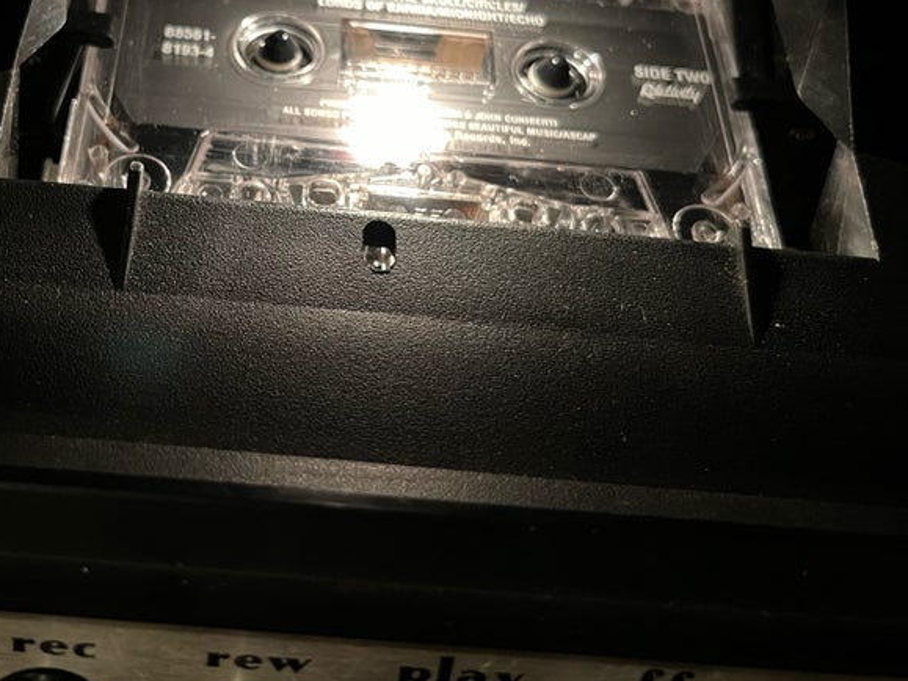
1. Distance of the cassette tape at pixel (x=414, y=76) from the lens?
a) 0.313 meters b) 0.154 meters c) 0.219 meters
a
